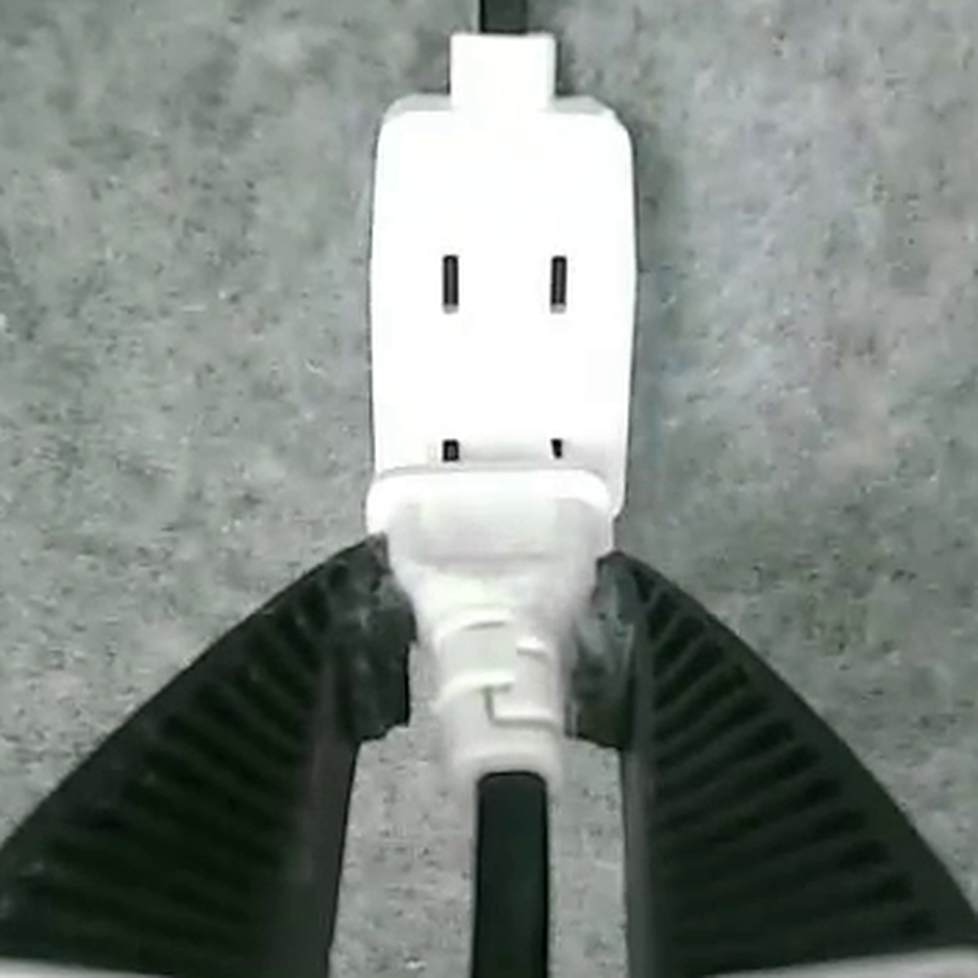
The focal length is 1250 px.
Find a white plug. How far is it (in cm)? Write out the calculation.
Pixel: (504, 218)
Opposite edges: (494, 769), (508, 36)
Span in pixels = sqrt((508 - 494)^2 + (769 - 36)^2) = 733 px
Actual span: about 7.7 cm
Distance = focal length * actual span / span in pixels = 1250 * 7.7 / 733 = 13.1 cm
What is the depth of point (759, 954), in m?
0.081
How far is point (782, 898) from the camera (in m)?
0.085
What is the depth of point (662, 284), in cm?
16.0
